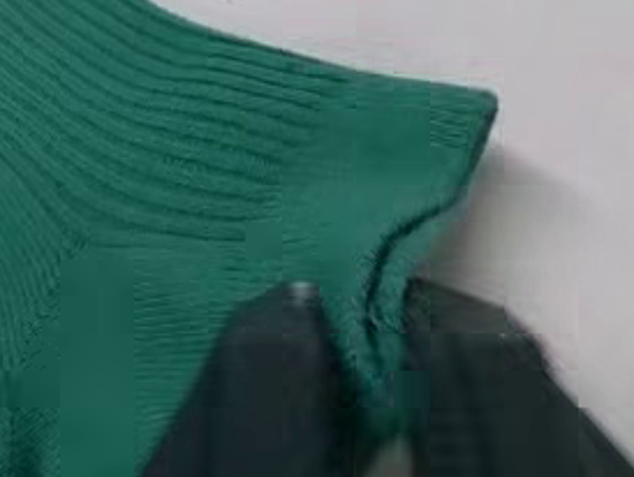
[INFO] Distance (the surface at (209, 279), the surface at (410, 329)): 1.5 in
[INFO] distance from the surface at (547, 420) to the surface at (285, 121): 2.5 in
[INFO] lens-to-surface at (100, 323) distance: 4.7 in
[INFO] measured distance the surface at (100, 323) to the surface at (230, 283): 0.8 in
